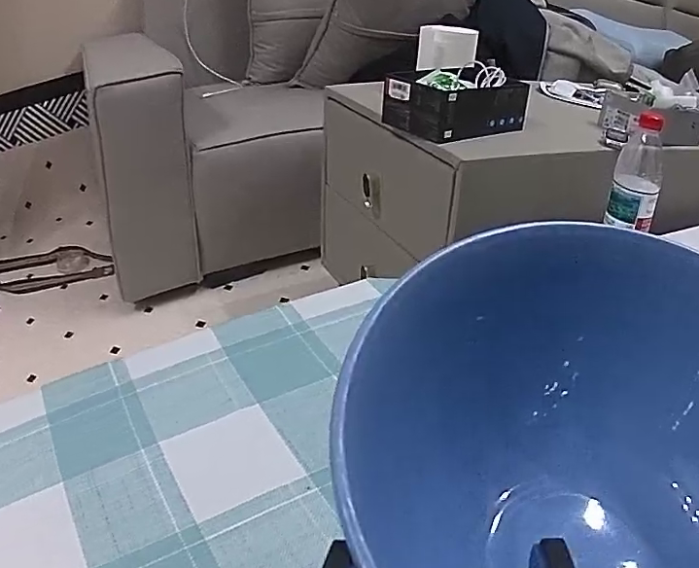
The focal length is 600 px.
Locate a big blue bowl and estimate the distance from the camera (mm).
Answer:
[612, 456], 187 mm

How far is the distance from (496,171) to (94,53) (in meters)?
1.125

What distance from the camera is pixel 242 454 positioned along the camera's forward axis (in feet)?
1.221

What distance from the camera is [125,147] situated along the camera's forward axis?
109.6 cm

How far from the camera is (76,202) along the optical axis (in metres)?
1.802

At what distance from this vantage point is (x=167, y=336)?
1225 millimetres

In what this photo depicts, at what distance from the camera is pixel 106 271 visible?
4.742ft

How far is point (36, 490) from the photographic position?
34.2 centimetres

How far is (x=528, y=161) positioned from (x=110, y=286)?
105.3 cm

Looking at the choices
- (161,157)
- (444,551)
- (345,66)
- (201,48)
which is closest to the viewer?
(444,551)

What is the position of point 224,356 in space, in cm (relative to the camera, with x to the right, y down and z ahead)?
(-9.8, 5.3, 45.6)

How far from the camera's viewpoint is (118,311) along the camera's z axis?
1.305m

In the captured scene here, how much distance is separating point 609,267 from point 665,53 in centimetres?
194.6

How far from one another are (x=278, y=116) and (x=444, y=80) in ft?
2.052

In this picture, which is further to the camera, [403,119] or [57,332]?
[57,332]

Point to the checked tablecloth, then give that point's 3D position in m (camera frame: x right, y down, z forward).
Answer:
(0, 495), at (-0.243, 0.126, 0.336)

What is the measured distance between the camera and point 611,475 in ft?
0.609

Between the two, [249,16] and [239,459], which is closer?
[239,459]

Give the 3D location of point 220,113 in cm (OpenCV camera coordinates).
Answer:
(-31.2, -40.9, 135.6)
